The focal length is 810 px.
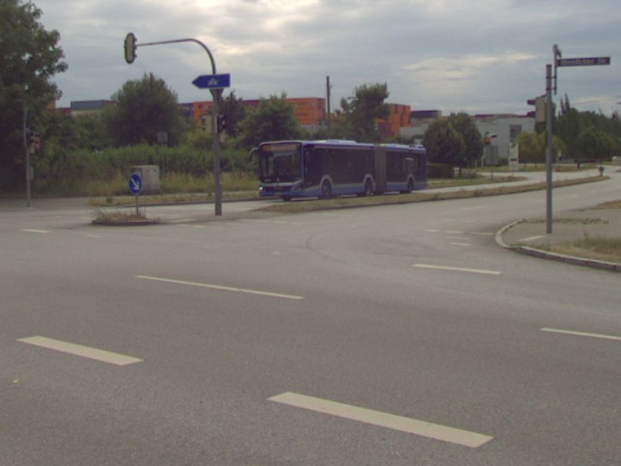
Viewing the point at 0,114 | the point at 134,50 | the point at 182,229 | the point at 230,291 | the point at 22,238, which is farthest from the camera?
the point at 0,114

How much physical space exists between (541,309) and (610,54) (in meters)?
11.7

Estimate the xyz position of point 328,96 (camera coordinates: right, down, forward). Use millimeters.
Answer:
(1296, -10052, 61394)

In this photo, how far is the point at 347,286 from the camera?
35.6 ft

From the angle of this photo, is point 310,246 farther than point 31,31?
No

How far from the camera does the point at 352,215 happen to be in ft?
88.0

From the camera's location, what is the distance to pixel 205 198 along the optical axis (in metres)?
39.4

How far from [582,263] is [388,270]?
3.20 metres

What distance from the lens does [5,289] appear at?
9976 millimetres

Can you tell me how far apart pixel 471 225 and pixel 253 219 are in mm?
6263

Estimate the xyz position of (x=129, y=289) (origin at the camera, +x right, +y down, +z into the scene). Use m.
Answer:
(-2.31, 0.70, 10.17)

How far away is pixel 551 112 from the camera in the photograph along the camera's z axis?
19.2m

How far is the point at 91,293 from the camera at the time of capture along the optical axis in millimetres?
9935

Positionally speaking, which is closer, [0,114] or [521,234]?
[521,234]

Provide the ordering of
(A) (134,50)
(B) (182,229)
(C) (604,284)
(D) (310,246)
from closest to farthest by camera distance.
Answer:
(C) (604,284), (D) (310,246), (B) (182,229), (A) (134,50)

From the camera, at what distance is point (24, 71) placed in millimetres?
35549

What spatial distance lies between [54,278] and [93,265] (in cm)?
152

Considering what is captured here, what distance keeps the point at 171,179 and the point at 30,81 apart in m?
13.1

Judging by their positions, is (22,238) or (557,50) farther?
(557,50)

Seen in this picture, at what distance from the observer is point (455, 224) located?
22385 millimetres

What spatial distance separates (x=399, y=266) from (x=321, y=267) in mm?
1310

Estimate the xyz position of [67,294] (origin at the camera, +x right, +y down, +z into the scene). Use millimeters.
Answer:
(-2992, 746, 9777)

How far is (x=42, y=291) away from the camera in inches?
393
